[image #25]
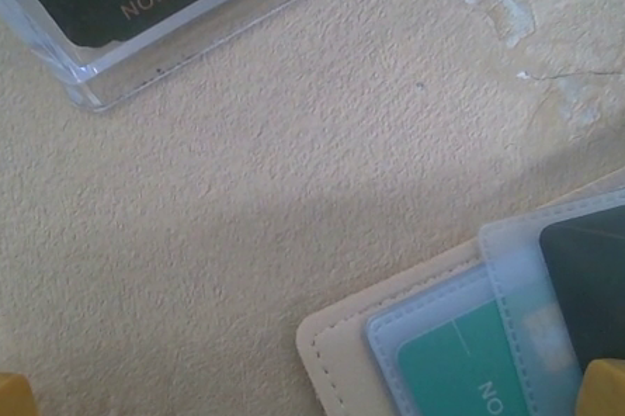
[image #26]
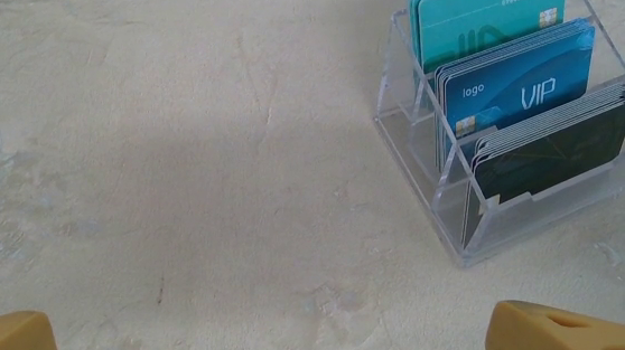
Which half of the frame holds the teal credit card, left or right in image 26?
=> right
